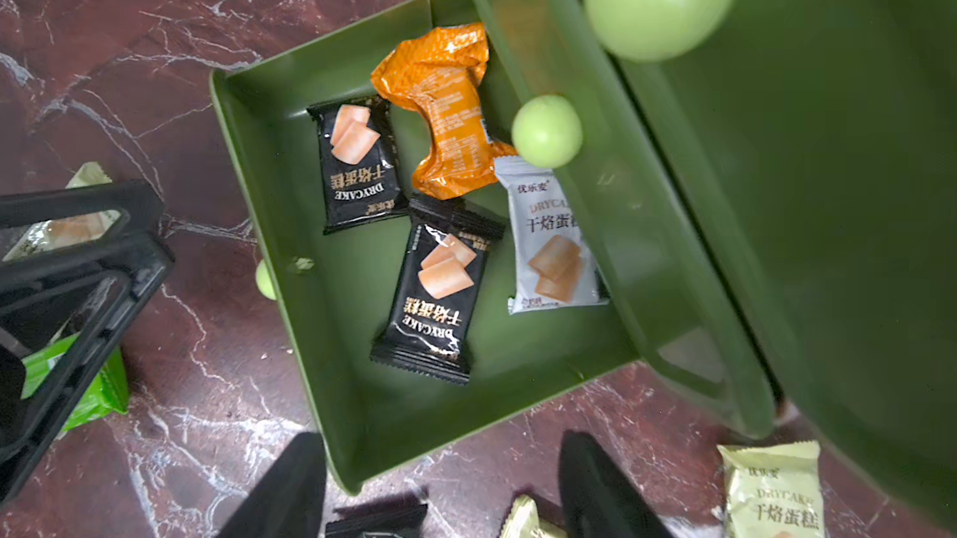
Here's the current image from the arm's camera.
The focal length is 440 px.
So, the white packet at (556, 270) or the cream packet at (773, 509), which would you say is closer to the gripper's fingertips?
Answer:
The white packet.
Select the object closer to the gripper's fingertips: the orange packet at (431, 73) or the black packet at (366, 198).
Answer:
The black packet.
